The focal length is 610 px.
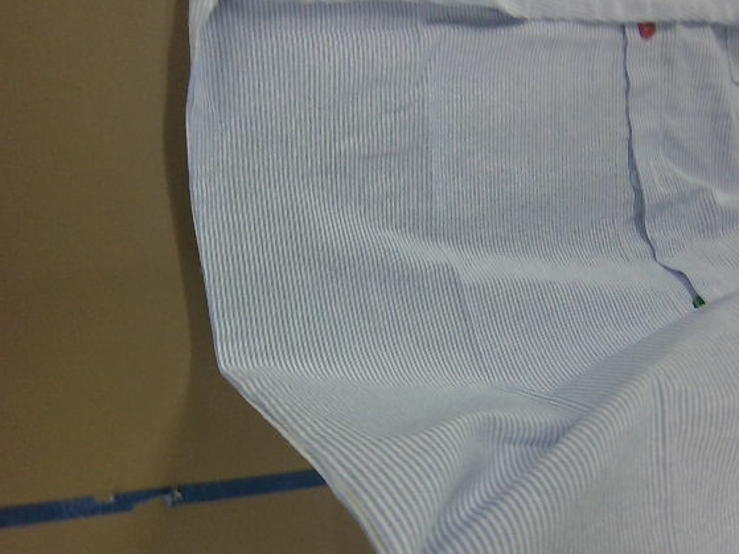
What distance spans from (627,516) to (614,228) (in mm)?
182

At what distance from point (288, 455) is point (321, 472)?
5.08 inches

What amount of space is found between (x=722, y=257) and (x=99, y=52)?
383 millimetres

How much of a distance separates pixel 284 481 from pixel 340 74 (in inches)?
8.30

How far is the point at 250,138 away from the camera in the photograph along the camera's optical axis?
29.9 centimetres

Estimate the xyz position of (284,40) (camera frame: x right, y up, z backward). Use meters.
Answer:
(-0.041, 0.115, -0.302)

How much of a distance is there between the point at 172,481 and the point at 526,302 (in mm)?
211

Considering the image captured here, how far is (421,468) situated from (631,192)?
253mm

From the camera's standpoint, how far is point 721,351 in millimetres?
306

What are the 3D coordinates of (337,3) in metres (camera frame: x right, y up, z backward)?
(-0.016, 0.135, -0.308)

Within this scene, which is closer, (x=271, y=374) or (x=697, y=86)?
(x=271, y=374)

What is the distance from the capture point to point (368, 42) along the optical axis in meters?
0.316

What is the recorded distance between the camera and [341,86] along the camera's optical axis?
0.313 m

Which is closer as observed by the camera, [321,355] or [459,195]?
[321,355]

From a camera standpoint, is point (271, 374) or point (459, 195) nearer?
point (271, 374)

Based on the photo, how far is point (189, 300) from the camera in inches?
11.62

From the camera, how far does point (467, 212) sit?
0.340 meters

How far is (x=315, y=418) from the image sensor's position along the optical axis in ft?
0.730

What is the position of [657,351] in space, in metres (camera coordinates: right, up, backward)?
(0.144, -0.037, -0.308)

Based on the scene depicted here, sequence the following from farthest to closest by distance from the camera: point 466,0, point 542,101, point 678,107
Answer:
point 678,107 → point 542,101 → point 466,0

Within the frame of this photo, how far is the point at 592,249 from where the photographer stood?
36.8 centimetres

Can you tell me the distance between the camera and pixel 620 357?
321 millimetres

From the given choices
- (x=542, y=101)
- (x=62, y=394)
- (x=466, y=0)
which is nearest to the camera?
(x=62, y=394)
